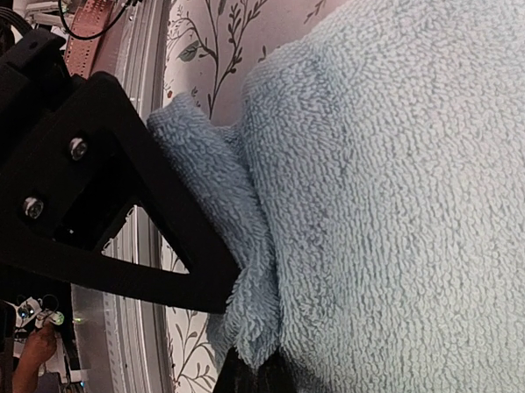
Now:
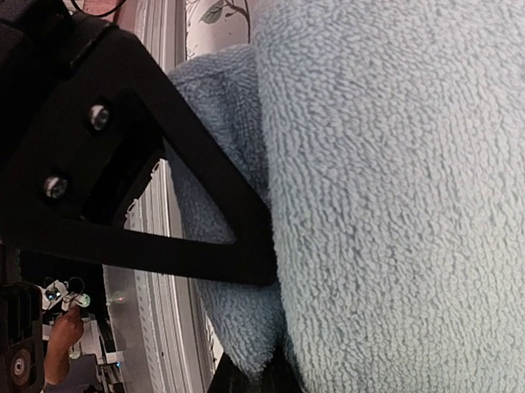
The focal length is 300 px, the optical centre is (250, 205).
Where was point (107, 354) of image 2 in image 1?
[71, 372]
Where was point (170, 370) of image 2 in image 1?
[133, 381]
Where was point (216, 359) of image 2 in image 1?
[175, 364]
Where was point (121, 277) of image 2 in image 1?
[89, 294]
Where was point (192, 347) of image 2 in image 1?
[154, 357]
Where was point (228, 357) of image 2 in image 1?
on the gripper
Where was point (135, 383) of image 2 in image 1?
out of view
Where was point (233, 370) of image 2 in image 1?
on the gripper
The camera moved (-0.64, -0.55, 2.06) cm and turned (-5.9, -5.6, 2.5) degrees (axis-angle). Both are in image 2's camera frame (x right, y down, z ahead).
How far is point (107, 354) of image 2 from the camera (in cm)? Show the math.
Match in image 1: (71, 372)
Lens distortion: too large to triangulate
Estimated depth: about 58.6 cm
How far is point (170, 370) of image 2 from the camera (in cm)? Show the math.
Match in image 1: (133, 381)
Lens distortion: too large to triangulate
Estimated depth: about 23.1 cm
